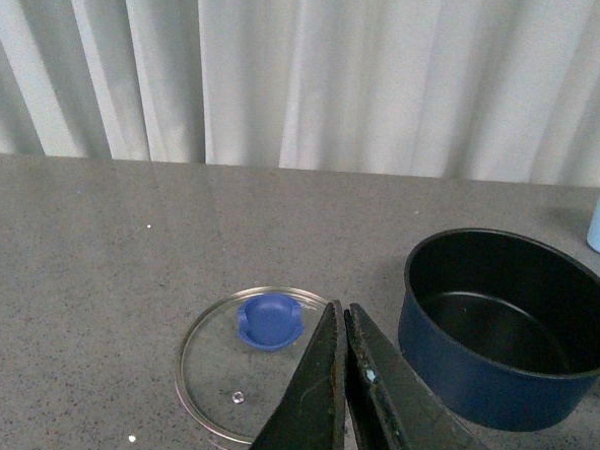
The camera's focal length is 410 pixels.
[request] From where the camera is, is the point at x=259, y=91 the more distant one compared to the point at x=434, y=243? True or false?
[reply] True
[request] Give a pixel on the pot, and its distance along the optical axis in centimeters.
[reply] x=509, y=338, 38.8 cm
[request] Along the viewing direction, how far away is the point at x=256, y=413?
[reply] Depth: 32.1 cm.
